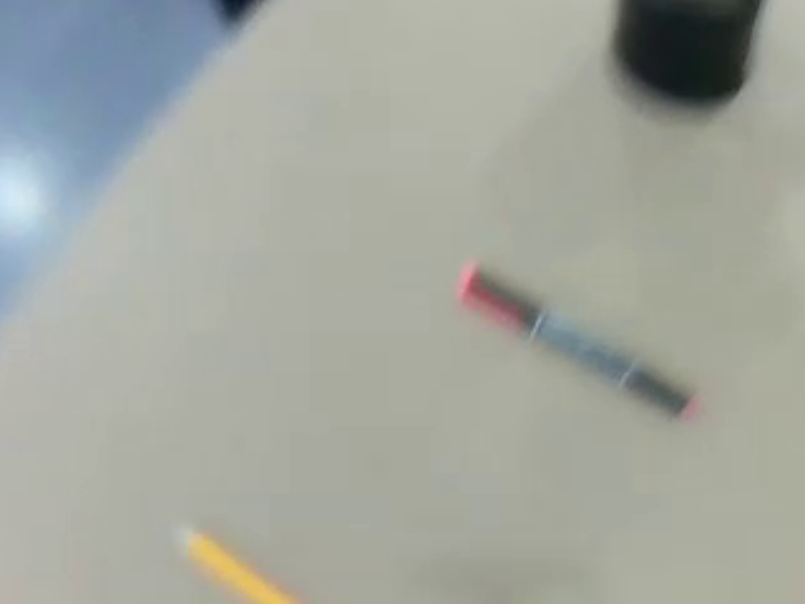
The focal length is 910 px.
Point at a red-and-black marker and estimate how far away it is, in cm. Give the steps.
Location: (484, 293)
Edges: (462, 278), (691, 414)
Apparent size = sqrt((691 - 462)^2 + (414 - 278)^2) = 266 px
Real size ≈ 13.6 cm
Distance from the camera = focal length * real size / apparent size = 910 * 13.6 / 266 = 46.5 cm
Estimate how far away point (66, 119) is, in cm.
167.6
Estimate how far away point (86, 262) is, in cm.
51.3
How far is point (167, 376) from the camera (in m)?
0.489
